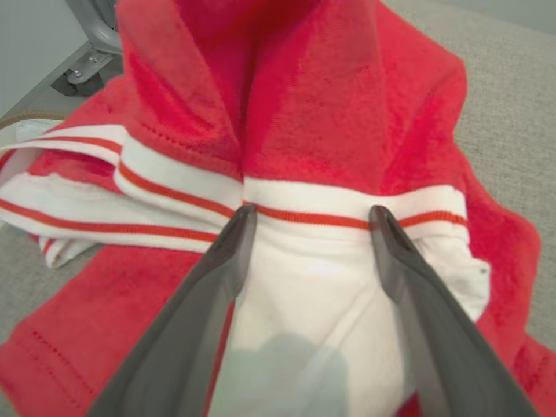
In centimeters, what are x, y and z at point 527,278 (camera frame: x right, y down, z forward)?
(8.9, 2.6, 9.2)

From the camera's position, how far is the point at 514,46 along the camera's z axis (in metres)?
0.181

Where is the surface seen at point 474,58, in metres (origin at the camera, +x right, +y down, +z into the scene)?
(0.134, -0.103, 0.174)

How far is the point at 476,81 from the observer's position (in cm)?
16.1

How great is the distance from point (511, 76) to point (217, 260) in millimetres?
215

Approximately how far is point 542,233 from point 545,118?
81 mm

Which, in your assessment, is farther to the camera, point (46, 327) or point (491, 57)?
point (491, 57)

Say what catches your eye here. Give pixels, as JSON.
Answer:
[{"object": "garment", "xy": [304, 116]}]

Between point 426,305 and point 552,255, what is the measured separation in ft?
0.292

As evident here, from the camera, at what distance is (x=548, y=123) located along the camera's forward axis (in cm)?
14.1

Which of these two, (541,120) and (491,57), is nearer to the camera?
(541,120)

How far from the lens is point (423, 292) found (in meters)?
0.067

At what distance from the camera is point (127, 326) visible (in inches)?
3.76

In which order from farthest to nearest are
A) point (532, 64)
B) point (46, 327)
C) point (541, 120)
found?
point (532, 64) → point (541, 120) → point (46, 327)

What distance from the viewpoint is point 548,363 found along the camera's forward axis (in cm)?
8.2

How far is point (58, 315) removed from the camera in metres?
0.103

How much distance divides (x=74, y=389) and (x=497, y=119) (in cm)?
22.2

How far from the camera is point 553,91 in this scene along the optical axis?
15.5 centimetres
